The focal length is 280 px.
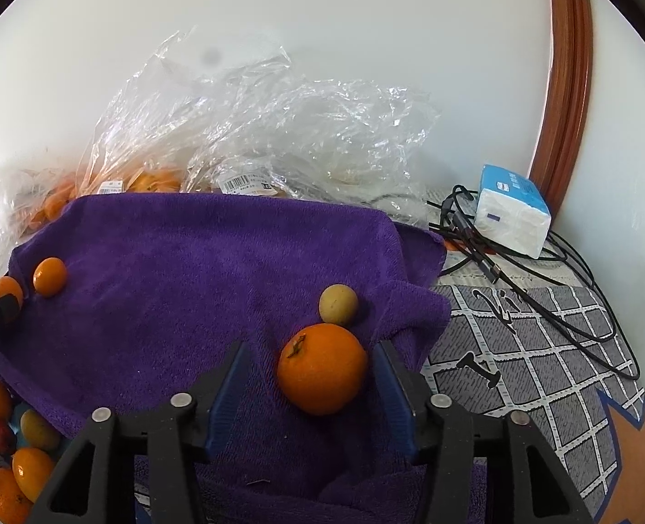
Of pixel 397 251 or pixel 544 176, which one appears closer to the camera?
pixel 397 251

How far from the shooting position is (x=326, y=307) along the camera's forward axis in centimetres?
16.1

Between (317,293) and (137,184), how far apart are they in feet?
0.785

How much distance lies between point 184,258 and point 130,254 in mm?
59

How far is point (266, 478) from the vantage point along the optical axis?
0.095 m

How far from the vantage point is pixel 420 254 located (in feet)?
0.711

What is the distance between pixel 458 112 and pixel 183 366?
43.2 centimetres

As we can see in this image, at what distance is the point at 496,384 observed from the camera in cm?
13.1

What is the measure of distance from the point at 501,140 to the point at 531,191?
14.0cm

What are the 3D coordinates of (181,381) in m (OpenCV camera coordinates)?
(-0.076, 0.065, 0.129)

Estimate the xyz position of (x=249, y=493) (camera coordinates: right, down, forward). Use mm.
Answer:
(-24, 79, 70)

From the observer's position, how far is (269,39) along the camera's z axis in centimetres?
26.5

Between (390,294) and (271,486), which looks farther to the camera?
(390,294)

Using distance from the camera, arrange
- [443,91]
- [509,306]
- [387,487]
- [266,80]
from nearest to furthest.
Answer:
[387,487] → [509,306] → [266,80] → [443,91]

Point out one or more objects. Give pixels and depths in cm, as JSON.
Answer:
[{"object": "purple towel", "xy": [196, 283], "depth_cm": 18.8}, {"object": "small yellow-green fruit", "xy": [338, 304], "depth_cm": 15.9}, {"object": "orange", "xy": [322, 367], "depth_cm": 10.7}, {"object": "tissue pack", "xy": [512, 217], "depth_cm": 24.8}]

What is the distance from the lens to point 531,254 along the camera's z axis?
0.251 m

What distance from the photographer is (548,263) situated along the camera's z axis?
25.8cm

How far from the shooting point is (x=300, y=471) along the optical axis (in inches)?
3.93
